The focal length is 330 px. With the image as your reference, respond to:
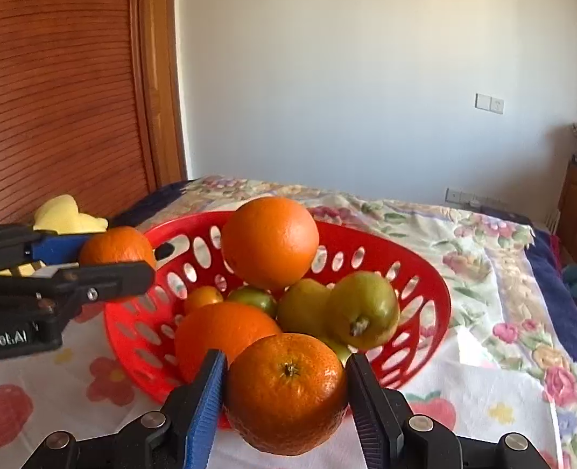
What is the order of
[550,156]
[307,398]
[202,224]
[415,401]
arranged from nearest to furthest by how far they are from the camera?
[307,398] < [415,401] < [202,224] < [550,156]

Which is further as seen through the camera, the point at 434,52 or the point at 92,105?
the point at 434,52

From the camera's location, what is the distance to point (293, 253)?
26.2 cm

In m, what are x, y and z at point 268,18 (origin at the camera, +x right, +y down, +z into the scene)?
(-0.115, -1.300, 1.671)

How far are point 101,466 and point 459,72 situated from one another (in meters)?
1.98

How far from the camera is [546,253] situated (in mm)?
921

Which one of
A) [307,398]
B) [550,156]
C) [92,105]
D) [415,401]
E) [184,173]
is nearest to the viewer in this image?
[307,398]

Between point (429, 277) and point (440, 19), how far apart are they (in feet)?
5.96

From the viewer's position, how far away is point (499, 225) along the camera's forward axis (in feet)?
3.45

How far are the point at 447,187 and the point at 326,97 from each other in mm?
884

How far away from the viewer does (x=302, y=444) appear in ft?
0.30

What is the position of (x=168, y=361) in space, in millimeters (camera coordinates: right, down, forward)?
(-92, 94, 226)

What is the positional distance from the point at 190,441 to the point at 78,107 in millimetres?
1083

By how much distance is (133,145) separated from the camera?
1.11 meters

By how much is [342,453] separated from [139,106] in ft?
4.06

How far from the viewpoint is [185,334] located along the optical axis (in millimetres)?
216

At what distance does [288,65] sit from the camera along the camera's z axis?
1.79 metres

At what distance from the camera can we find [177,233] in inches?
11.52

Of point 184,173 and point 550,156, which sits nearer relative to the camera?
point 550,156

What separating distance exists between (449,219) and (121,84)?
1259 mm

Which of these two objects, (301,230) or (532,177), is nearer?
(301,230)

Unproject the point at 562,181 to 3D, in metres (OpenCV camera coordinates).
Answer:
(1.657, -0.379, 1.489)

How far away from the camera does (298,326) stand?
10.12 inches
